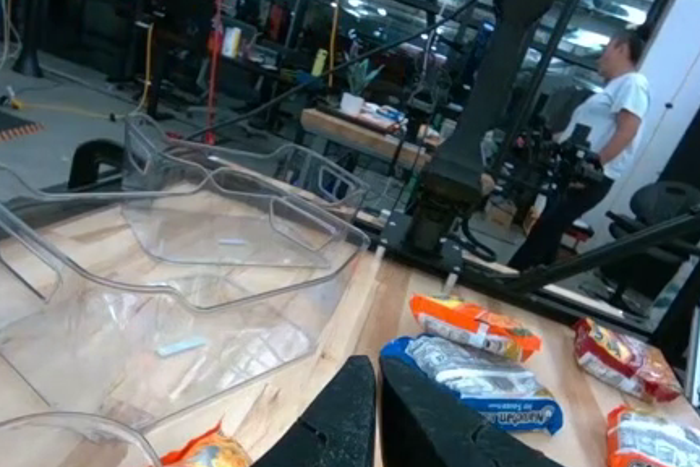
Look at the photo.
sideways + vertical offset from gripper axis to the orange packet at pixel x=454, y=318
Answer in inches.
4.4 inches to the right, then 5.8 inches down

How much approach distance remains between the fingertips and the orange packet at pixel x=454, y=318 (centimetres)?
approximately 37.5 centimetres

